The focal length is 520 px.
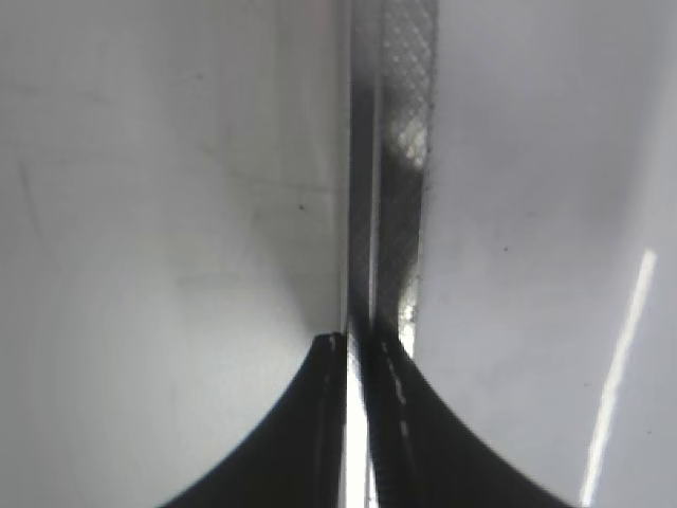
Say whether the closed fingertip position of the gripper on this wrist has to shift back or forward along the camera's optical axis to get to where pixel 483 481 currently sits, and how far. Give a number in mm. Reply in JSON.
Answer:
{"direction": "back", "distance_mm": 53}

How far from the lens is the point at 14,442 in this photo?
133 mm

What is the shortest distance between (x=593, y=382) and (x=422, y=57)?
0.096 meters

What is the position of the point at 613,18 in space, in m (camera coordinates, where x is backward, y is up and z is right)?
(-0.104, 0.043, 0.054)

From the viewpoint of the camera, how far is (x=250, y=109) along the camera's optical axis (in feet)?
0.356

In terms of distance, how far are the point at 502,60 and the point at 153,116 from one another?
0.234ft

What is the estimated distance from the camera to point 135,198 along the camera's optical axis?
11.2cm

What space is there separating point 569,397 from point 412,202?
72mm

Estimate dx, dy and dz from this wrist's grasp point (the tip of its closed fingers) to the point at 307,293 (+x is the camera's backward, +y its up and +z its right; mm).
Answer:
(-6, 22, -10)

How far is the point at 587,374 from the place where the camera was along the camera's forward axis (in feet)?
0.452

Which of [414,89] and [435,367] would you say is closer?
[414,89]

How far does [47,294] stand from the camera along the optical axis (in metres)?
0.119

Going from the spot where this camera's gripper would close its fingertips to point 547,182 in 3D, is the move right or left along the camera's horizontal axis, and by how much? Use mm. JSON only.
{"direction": "right", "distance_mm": 44}

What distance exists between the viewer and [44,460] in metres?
0.136

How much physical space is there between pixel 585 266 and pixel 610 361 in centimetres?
3.0

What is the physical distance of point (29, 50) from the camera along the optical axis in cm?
10.1

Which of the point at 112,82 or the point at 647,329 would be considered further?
the point at 647,329

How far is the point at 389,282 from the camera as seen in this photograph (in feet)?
0.402

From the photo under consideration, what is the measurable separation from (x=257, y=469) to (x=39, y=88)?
0.276 ft

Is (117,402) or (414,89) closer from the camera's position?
(414,89)

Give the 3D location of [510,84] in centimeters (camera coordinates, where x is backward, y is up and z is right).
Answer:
(-10.7, 3.1, 3.5)

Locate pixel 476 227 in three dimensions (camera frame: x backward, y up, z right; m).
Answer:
(-0.120, 0.002, 0.032)

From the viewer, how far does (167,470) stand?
13.9 cm

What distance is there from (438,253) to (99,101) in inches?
3.12

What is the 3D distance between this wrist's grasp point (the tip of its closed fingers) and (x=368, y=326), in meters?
0.016
